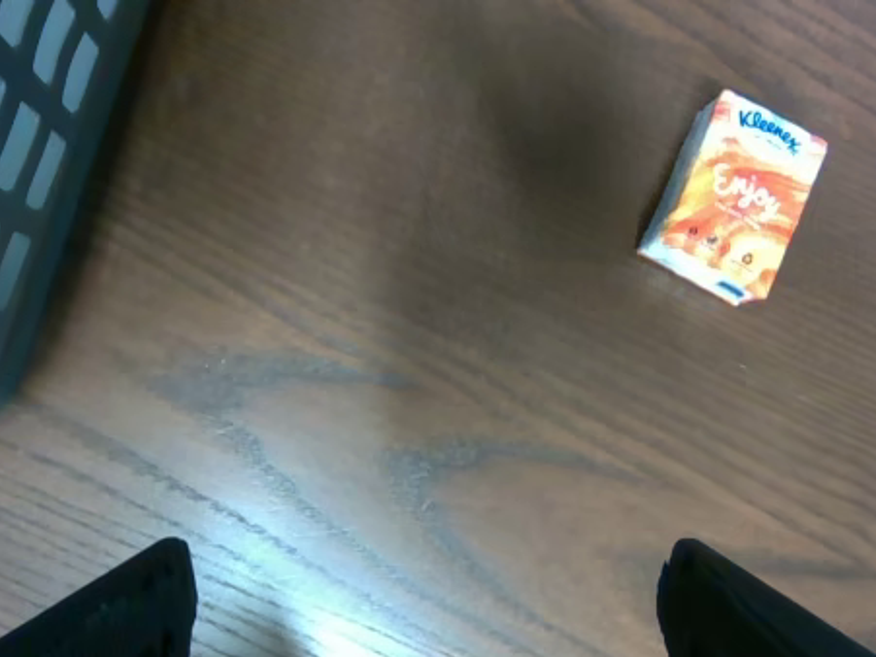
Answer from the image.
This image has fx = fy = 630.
- gripper aperture needed for the small orange tissue pack? Tell me briefly.
- 5.2 cm or so.
- Along whichever side is longest, how long is the small orange tissue pack? Tell me briefly.
- Best guess, 7.5 cm.
- Camera-to-small orange tissue pack range? Tell me briefly.
- It's about 24.7 cm away.
